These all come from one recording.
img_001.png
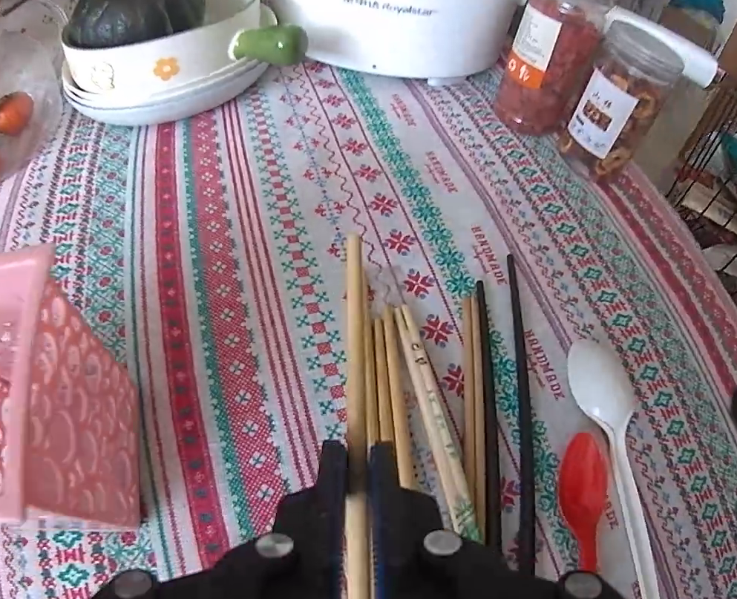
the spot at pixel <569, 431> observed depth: 19.9 centimeters
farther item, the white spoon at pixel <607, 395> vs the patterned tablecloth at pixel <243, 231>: The patterned tablecloth
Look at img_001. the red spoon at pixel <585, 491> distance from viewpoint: 17.5 centimeters
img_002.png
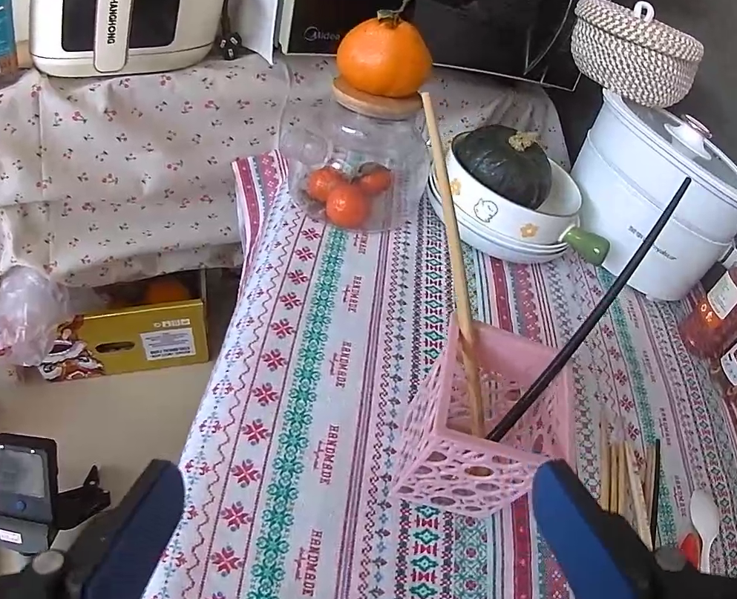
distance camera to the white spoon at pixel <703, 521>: 27.4 centimeters
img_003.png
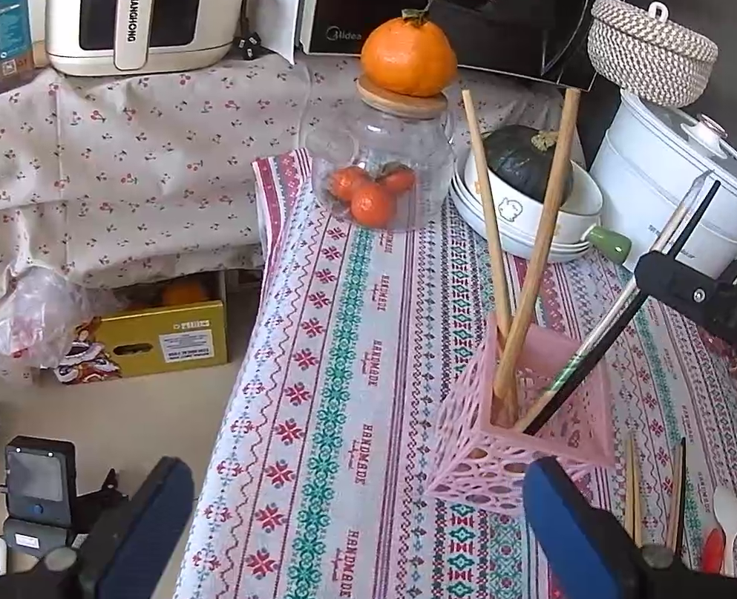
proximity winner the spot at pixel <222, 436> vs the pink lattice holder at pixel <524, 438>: The pink lattice holder at pixel <524, 438>
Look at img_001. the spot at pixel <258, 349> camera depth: 20.5 centimeters
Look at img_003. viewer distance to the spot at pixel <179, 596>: 19.3 centimeters
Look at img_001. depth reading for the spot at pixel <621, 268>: 26.5 centimeters
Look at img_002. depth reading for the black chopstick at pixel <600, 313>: 22.6 centimeters
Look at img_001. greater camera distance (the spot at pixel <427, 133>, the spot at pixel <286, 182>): The spot at pixel <427, 133>
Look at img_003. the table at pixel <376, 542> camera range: 23.4 centimeters
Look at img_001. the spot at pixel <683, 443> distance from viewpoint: 19.9 centimeters
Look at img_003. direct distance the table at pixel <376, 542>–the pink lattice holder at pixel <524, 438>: 11.1 centimeters
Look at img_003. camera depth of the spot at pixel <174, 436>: 55.2 centimeters
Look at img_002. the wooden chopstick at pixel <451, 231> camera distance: 21.5 centimeters
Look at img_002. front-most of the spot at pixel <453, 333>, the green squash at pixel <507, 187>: The spot at pixel <453, 333>
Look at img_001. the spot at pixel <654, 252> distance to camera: 27.7 centimeters
